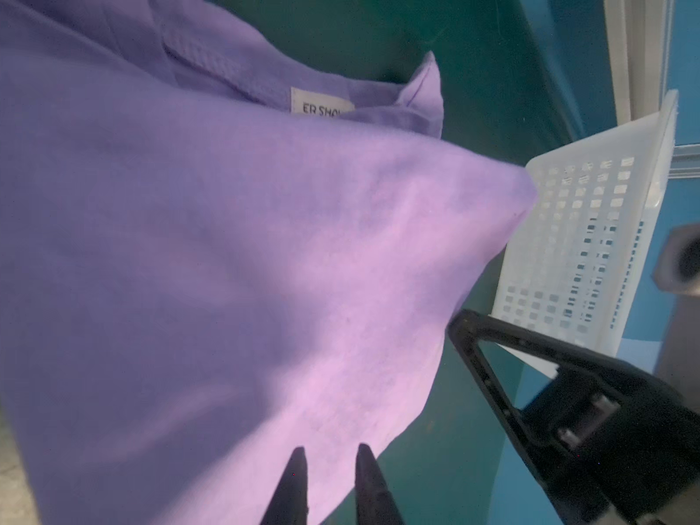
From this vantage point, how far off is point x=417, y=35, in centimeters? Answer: Estimated at 18.6 centimeters.
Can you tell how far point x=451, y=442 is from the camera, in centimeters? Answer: Looks like 34.5 centimeters.
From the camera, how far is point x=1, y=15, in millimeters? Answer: It's about 67 millimeters away.
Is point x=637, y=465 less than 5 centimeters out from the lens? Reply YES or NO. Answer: NO.
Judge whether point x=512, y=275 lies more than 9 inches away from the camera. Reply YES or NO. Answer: YES.
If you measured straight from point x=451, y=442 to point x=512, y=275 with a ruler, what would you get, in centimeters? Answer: Close to 19.4 centimeters.
